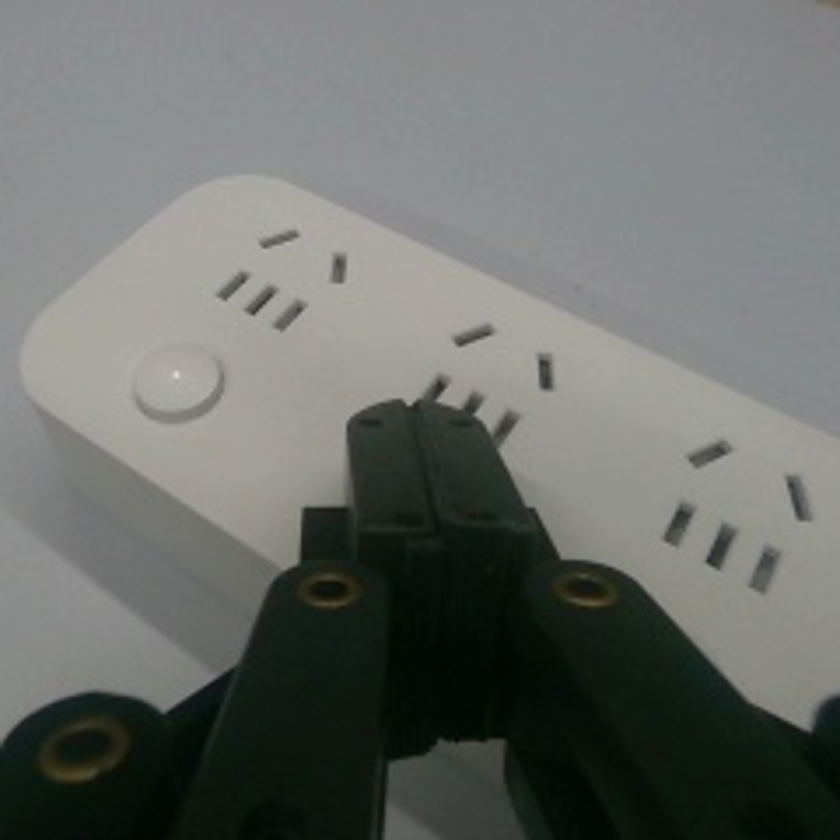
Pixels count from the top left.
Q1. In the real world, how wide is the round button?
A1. 14 millimeters

